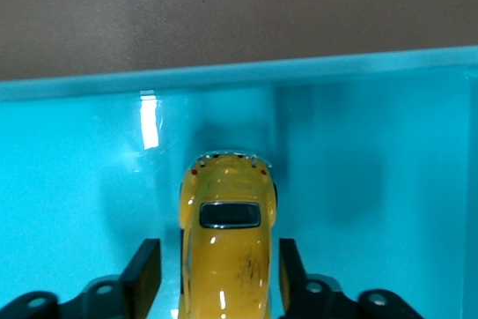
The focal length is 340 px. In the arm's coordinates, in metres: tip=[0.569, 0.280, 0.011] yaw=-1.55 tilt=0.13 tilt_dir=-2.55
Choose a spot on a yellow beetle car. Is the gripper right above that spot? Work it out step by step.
Yellow beetle car: pixel (225, 249)
Spot straight below the gripper: (218, 255)
Error right in the picture ~ 0.002 m
Error up in the picture ~ 0.017 m
Picture right, in the arm's axes = (cos(yaw), sin(yaw)) = (cos(-1.55), sin(-1.55)) = (0.021, -1.000)
Picture up, in the arm's axes = (-sin(yaw), cos(yaw)) = (1.000, 0.021)
Move = error right * picture right + error up * picture up = 0.002 * (0.021, -1.000) + 0.017 * (1.000, 0.021) = (0.017, -0.002) m
Target = tip + move = (0.569, 0.280) + (0.017, -0.002) = (0.586, 0.278) m
Length of the move = sqrt(0.017**2 + (-0.002)**2) = 0.017 m
Lined up (within 0.02 m)? 0.017 < 0.02, so yes
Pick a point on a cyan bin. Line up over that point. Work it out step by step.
Cyan bin: pixel (54, 175)
Spot straight below the gripper: (218, 255)
Error right in the picture ~ -0.082 m
Error up in the picture ~ 0.037 m
Picture right, in the arm's axes = (cos(yaw), sin(yaw)) = (cos(-1.55), sin(-1.55)) = (0.021, -1.000)
Picture up, in the arm's axes = (-sin(yaw), cos(yaw)) = (1.000, 0.021)
Move = error right * picture right + error up * picture up = -0.082 * (0.021, -1.000) + 0.037 * (1.000, 0.021) = (0.035, 0.083) m
Target = tip + move = (0.569, 0.280) + (0.035, 0.083) = (0.604, 0.363) m
Length of the move = sqrt(0.035**2 + 0.083**2) = 0.090 m
Lined up already (within 0.02 m)? 0.090 >= 0.02, so no
